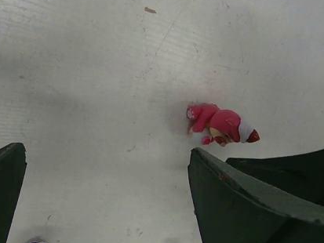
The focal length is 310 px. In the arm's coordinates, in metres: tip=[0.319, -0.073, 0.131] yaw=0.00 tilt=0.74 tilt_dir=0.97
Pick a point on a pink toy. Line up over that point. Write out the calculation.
Pink toy: pixel (219, 125)
Spot straight below the gripper: (45, 99)
Gap right in the image ~ 0.153 m
Gap up in the image ~ -0.033 m
Image right, in the arm's axes = (cos(yaw), sin(yaw)) = (cos(0.00), sin(0.00)) = (1.000, 0.000)
Image up, in the arm's axes = (-sin(yaw), cos(yaw)) = (0.000, 1.000)
Move = gap right * image right + gap up * image up = 0.153 * (1.000, 0.000) + (-0.033) * (0.000, 1.000) = (0.153, -0.033) m
Target = tip + move = (0.319, -0.073) + (0.153, -0.033) = (0.472, -0.106) m
Distance to move = sqrt(0.153**2 + (-0.033)**2) = 0.157 m
Already lined up (within 0.02 m)? 0.157 >= 0.02, so no
